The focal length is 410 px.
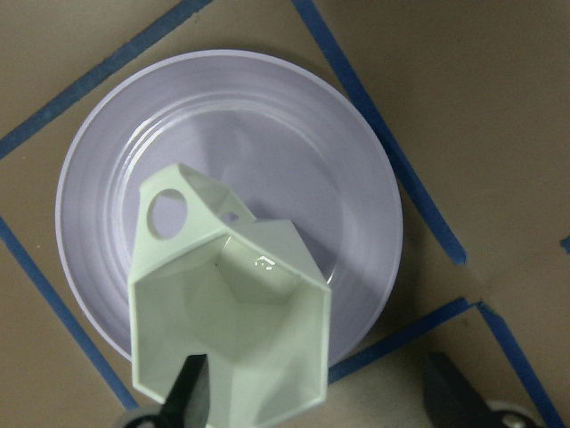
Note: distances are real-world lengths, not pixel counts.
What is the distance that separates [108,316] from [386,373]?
0.18m

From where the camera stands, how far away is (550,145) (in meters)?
0.24

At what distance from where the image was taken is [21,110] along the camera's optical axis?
10.22 inches

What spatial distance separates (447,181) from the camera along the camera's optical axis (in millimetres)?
249

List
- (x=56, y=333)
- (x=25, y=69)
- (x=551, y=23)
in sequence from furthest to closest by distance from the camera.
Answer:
(x=56, y=333), (x=25, y=69), (x=551, y=23)

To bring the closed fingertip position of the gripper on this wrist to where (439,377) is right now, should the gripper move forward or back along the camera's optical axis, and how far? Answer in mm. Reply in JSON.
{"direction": "back", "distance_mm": 34}

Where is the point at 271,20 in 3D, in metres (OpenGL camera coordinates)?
(-0.010, 0.113, -0.240)

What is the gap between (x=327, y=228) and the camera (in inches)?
10.05

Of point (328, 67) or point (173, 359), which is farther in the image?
point (328, 67)

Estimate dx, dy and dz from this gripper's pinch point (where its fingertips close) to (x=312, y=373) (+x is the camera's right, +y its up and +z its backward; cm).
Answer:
(-0.2, -0.7, -0.9)

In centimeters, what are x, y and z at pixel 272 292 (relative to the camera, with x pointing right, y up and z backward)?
(-1.0, -5.0, -26.0)

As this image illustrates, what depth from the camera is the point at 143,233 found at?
181mm

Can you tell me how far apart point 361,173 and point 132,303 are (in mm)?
144

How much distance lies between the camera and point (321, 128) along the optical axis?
9.57 inches

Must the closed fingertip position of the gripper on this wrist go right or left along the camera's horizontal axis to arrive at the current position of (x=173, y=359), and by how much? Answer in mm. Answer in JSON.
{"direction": "left", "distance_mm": 63}

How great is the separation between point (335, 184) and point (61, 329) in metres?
0.21

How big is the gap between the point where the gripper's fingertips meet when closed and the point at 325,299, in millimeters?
25

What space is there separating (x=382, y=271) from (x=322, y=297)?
92 millimetres

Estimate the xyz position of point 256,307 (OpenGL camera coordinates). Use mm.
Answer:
(-21, -59, -260)

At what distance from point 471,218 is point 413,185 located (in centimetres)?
4.1

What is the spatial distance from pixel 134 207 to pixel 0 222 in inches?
3.77

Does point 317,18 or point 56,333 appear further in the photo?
point 56,333

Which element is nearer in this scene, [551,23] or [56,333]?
[551,23]

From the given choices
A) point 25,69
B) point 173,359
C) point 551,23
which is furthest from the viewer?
point 25,69

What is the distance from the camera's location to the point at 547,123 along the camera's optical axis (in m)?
0.24

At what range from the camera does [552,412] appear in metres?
0.27

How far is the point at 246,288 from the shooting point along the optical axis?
262mm
